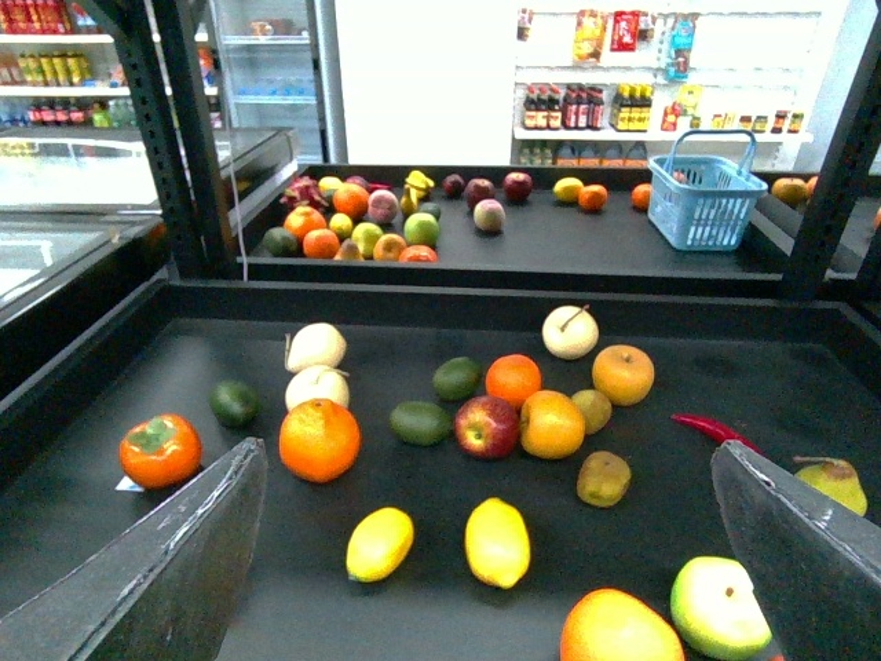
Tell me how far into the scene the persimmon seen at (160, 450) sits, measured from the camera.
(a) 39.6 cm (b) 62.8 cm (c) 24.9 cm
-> b
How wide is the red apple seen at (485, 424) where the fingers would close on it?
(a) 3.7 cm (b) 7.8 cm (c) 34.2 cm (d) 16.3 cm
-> b
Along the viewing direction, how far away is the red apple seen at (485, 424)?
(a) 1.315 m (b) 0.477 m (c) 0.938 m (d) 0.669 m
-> d
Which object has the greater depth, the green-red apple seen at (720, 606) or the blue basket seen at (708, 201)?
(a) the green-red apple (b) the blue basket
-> b
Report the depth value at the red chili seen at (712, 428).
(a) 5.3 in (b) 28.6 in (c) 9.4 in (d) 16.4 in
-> b
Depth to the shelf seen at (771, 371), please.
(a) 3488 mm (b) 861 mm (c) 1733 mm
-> b
